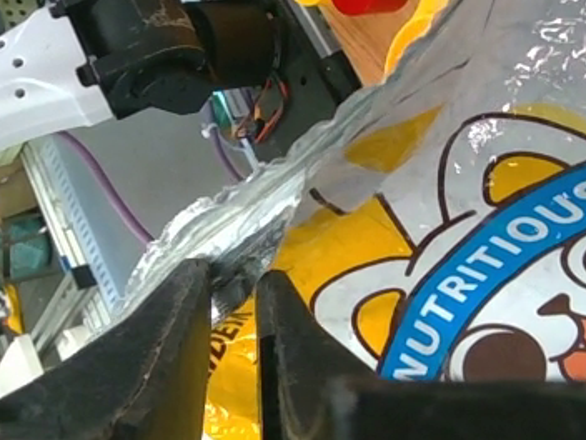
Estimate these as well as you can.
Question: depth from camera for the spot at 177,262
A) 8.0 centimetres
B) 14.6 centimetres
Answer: B)

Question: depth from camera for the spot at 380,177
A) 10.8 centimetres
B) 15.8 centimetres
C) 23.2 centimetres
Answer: B)

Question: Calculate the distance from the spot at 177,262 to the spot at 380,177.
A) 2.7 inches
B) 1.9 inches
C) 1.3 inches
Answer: B)

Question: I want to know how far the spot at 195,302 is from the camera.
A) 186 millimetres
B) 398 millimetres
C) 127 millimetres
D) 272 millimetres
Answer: C)

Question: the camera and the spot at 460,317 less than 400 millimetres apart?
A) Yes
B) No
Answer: A)

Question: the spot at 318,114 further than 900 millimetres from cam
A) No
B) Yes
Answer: A)

